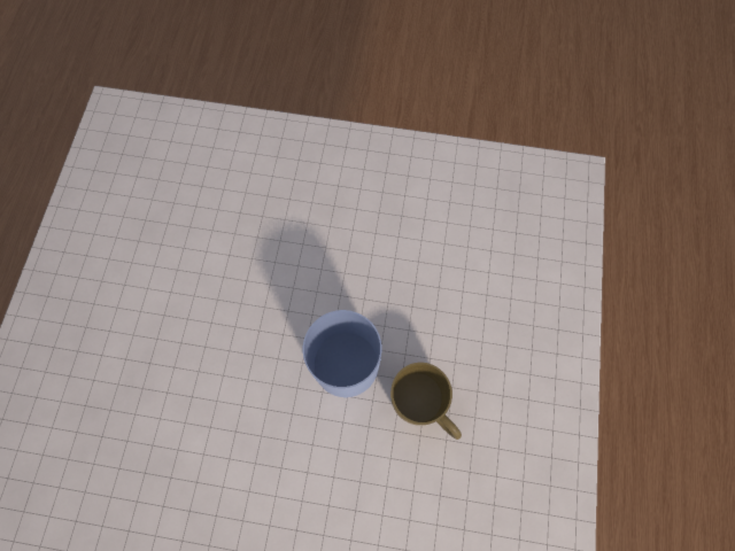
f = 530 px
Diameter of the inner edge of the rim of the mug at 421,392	6.9 cm
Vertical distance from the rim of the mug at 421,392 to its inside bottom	5.4 cm
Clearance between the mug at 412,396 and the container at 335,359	2.2 cm
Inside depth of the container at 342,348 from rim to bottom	10.9 cm
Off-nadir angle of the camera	19°
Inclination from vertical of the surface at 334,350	90°
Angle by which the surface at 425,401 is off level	0°
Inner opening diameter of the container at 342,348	8.6 cm
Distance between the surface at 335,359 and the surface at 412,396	11.2 cm
